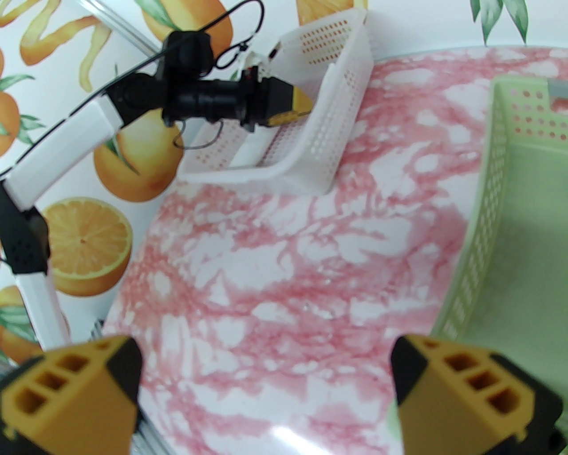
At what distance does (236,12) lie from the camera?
50.5cm

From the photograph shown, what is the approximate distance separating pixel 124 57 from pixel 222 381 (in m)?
0.81

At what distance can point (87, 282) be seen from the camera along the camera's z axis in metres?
0.67

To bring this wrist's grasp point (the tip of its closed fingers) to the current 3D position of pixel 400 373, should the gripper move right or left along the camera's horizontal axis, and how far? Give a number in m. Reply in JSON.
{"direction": "right", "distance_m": 0.044}

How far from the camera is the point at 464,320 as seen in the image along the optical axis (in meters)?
0.18

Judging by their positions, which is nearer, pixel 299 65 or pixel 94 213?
pixel 299 65

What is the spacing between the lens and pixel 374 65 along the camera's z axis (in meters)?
0.44

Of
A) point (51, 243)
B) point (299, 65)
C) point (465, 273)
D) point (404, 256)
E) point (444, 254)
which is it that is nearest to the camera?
point (465, 273)

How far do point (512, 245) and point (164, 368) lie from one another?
0.48 m

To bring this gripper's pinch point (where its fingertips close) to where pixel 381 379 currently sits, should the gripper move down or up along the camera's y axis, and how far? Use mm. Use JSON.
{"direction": "down", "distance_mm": 93}

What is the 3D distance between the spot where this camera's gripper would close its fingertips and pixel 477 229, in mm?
153

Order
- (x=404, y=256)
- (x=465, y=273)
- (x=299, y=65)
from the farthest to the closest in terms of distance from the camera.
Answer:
(x=299, y=65)
(x=404, y=256)
(x=465, y=273)

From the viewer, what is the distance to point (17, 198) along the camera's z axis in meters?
0.26

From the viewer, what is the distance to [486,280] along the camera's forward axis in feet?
0.62

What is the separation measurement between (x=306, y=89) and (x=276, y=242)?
1.032 feet

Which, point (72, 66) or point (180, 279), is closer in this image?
point (180, 279)

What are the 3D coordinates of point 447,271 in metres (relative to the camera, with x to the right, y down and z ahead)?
(0.161, 0.050, 0.222)

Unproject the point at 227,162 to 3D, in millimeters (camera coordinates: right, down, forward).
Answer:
(-67, -89, 501)

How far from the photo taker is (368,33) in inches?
16.71

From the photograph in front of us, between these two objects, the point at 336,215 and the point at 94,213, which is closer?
the point at 336,215

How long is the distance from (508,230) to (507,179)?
56 millimetres

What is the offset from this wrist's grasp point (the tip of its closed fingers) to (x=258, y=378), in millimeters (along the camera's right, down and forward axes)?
(-11, 133, 203)

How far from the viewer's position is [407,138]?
324 mm

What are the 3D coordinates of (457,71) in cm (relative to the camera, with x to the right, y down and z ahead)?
(27.1, -20.4, 31.1)

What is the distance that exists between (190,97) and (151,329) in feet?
1.31

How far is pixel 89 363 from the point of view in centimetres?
6.5

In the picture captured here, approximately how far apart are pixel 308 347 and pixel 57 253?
0.68 metres
